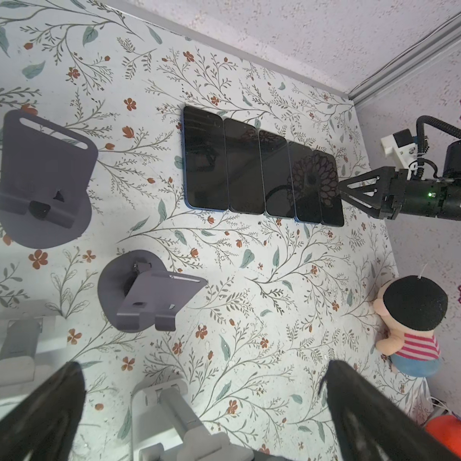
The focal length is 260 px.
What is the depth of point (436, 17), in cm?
53.5
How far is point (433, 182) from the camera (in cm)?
42.9
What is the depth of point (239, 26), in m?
0.486
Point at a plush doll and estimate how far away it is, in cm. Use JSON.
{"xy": [410, 303], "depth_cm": 47.4}
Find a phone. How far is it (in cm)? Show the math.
Pixel: (205, 159)
Edges: (203, 110), (207, 209)
Size in the image = √((207 − 203)² + (209 − 110)²) = 99 px
Real size ≈ 14.5 cm
Distance from the camera = focal length × real size ÷ size in the image = 260 × 14.5 ÷ 99 = 38.1 cm
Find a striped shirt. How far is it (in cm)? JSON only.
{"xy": [420, 348], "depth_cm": 46.7}
